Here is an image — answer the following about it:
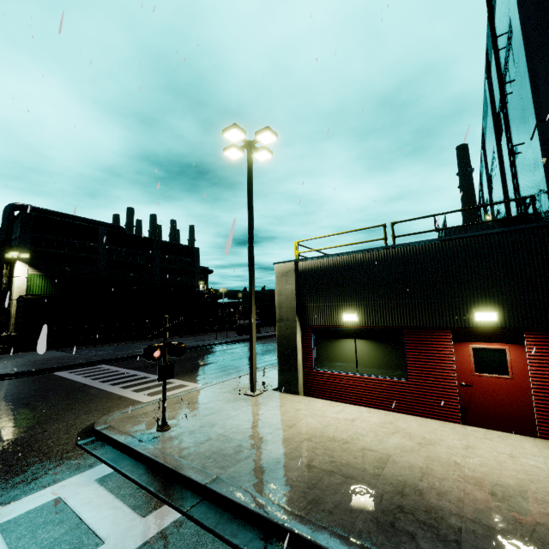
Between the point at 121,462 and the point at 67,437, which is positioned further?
the point at 67,437

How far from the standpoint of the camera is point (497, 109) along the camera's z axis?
1362cm

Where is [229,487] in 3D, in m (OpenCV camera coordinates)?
(-0.78, 3.69, 4.76)

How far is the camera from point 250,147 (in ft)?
37.0

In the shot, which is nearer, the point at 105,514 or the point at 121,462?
the point at 105,514

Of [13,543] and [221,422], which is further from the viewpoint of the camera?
[221,422]

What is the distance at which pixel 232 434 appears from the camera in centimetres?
687

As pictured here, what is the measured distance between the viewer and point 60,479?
18.5ft

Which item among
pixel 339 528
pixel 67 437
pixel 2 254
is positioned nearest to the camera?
pixel 339 528

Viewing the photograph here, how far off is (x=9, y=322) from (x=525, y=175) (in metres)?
44.7

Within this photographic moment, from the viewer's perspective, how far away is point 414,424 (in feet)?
23.6

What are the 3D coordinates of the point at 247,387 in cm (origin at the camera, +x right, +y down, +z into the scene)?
(-109, 456, 1109)

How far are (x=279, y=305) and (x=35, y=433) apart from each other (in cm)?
827

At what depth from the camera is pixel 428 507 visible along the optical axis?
4199mm

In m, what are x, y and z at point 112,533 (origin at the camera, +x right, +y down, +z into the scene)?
(-2.48, 3.96, 4.21)

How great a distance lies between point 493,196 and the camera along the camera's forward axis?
19.3m

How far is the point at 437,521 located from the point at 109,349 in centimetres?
2909

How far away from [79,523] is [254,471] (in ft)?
9.48

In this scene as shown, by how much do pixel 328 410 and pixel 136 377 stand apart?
35.5ft

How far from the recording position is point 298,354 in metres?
10.0

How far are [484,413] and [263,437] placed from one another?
223 inches

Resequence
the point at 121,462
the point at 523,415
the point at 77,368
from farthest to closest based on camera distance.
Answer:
the point at 77,368 → the point at 523,415 → the point at 121,462

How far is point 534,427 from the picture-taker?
6.49 metres
